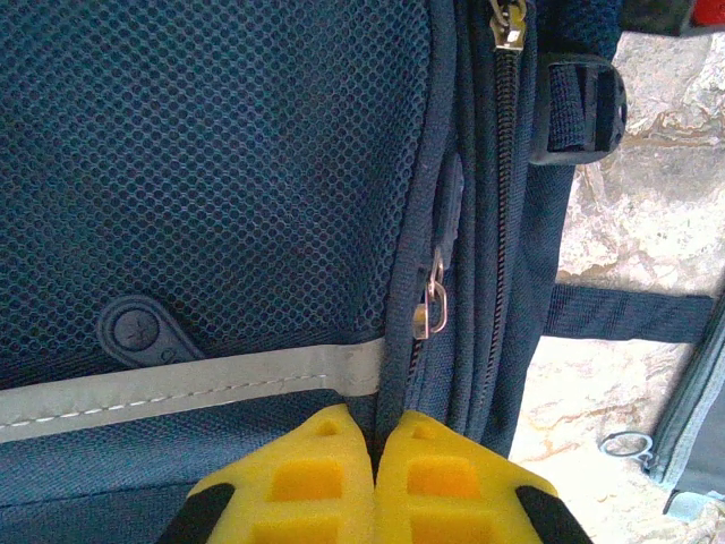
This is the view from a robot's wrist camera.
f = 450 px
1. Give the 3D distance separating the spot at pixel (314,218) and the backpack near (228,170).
2.0 cm
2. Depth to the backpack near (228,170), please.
9.0 cm
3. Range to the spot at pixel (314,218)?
9.6 cm
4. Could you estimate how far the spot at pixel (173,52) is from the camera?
8.3 cm
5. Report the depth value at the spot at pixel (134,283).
9.2 cm
